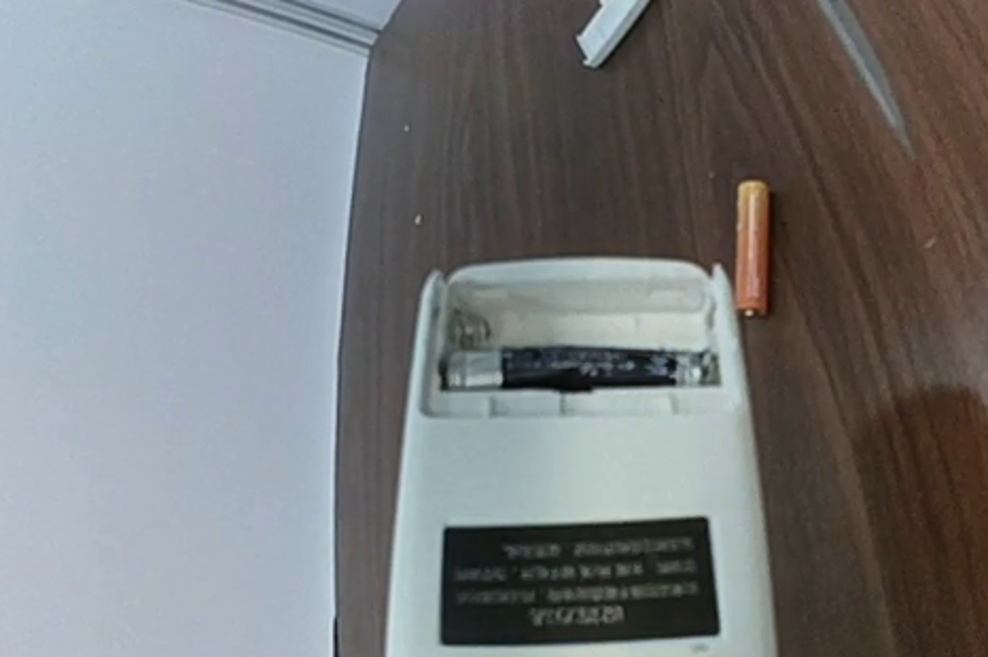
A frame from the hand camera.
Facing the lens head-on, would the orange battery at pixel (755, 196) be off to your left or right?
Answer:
Left.
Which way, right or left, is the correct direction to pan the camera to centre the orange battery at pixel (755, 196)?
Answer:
Right.
